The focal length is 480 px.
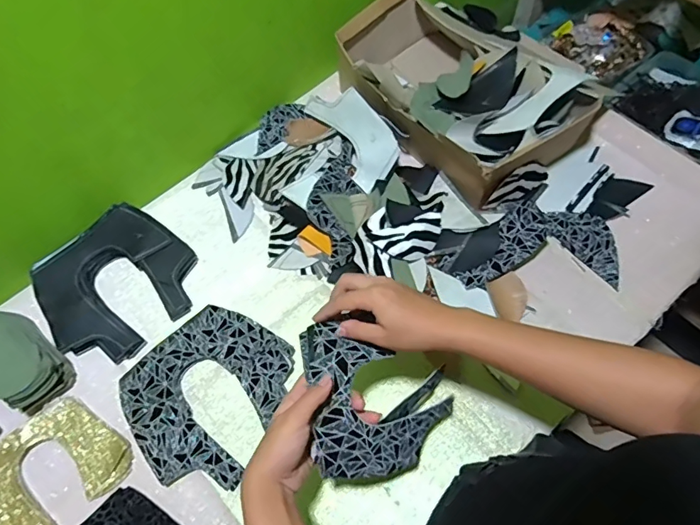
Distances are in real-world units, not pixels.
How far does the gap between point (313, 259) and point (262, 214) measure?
11.4 centimetres

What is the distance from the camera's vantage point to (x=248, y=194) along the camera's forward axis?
2.324 feet

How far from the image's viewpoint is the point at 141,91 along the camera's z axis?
0.608 meters

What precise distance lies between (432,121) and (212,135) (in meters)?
0.332

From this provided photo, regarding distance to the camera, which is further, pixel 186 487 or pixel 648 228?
pixel 648 228

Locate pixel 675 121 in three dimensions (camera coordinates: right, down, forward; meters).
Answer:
(0.553, -0.240, 0.813)

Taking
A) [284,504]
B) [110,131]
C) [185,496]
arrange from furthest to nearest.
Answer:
[110,131] → [185,496] → [284,504]

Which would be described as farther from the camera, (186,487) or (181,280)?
(181,280)

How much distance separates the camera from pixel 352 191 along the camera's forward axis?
2.222 ft

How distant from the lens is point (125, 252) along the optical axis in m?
0.657

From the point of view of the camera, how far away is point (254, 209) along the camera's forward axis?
2.341 feet

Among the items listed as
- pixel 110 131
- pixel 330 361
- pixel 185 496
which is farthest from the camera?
pixel 110 131

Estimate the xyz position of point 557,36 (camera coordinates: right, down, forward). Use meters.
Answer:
(0.405, -0.441, 0.934)

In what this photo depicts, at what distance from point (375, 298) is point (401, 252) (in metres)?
0.184

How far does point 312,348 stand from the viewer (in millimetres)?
478

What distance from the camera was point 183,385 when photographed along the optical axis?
592 millimetres

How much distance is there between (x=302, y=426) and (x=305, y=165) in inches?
15.92

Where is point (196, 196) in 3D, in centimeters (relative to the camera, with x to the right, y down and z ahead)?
(-23.1, -10.0, 72.1)

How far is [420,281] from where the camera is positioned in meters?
0.627

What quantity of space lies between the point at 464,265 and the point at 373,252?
0.121m

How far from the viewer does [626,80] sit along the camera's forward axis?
0.870 meters

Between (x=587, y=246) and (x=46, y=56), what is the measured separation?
690 mm

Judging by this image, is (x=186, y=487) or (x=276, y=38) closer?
(x=186, y=487)
